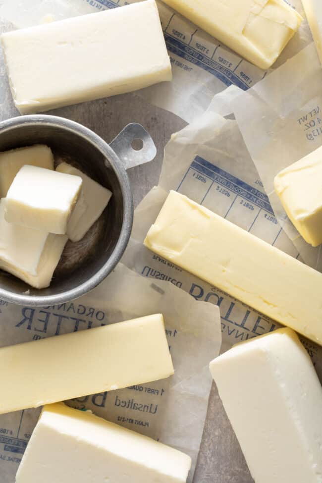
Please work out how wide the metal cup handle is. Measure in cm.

2.1 centimeters or so.

